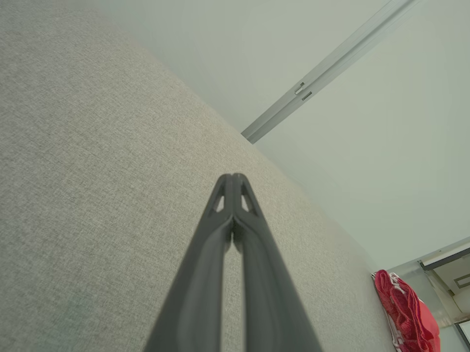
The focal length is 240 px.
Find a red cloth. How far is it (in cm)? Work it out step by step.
Pixel: (408, 312)
Opposite edges: (392, 320), (423, 303)
Span in pixels = √((423 − 392)² + (320 − 303)²) = 35 px
Actual span ≈ 6.4 cm
Depth = focal length × actual span / span in pixels = 240 × 6.4 / 35 = 43.9 cm
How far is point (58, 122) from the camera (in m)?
0.201
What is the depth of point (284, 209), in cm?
40.4
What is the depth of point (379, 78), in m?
0.695
